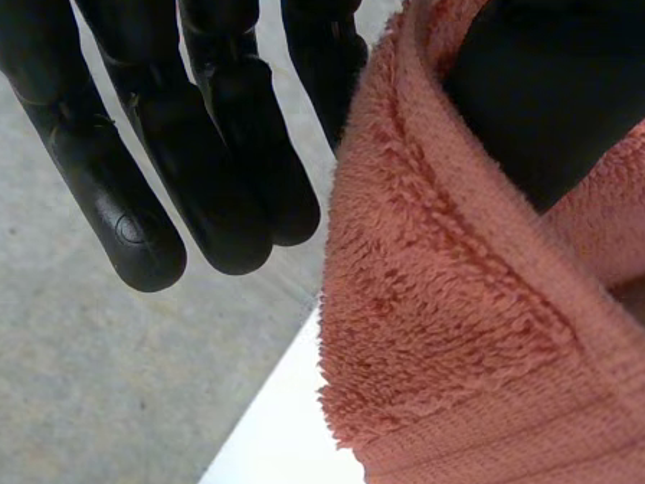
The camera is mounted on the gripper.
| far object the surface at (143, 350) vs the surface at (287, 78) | The surface at (287, 78) |
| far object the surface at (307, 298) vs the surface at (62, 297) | The surface at (307, 298) |
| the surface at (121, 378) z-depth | 59 cm |
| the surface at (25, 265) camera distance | 58 cm |
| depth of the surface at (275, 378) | 63 cm |
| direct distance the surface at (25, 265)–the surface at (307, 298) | 31 cm |
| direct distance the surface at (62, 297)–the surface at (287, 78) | 37 cm |
